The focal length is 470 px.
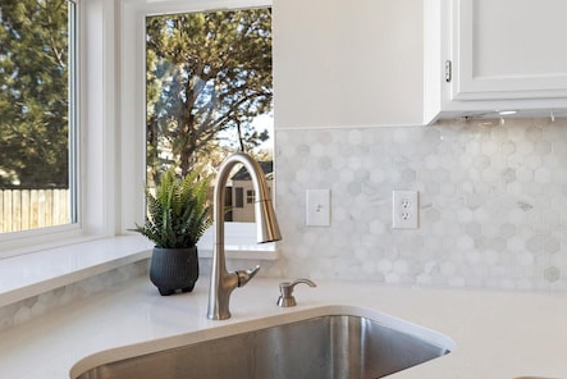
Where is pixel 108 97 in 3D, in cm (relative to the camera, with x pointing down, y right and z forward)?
(-36, -68, 181)

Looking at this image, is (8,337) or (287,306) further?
(287,306)

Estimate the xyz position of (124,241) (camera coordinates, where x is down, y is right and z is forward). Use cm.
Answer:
(19, -58, 172)

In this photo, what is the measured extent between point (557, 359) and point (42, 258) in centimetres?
131

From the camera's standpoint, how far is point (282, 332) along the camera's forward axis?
1.19m

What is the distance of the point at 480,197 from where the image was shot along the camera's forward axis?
1.42m

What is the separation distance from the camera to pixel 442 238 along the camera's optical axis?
1449 millimetres

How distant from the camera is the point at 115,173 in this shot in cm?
185

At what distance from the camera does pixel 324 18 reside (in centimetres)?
151

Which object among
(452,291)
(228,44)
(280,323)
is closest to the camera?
(280,323)

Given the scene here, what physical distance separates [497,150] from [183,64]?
1.21 meters

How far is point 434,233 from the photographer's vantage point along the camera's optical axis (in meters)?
1.45

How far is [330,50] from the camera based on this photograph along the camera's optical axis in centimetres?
151

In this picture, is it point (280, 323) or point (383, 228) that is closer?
point (280, 323)

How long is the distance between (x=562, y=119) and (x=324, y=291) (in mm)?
858

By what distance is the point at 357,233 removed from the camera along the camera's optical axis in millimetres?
1501

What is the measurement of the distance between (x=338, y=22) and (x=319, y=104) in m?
0.27

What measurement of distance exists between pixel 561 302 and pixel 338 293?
1.96ft

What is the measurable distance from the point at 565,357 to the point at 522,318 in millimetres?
252

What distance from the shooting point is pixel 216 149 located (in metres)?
1.83

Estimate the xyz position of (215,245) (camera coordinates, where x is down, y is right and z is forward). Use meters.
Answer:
(0.14, -0.17, 1.17)

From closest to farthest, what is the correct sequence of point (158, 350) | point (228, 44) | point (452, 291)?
point (158, 350) → point (452, 291) → point (228, 44)
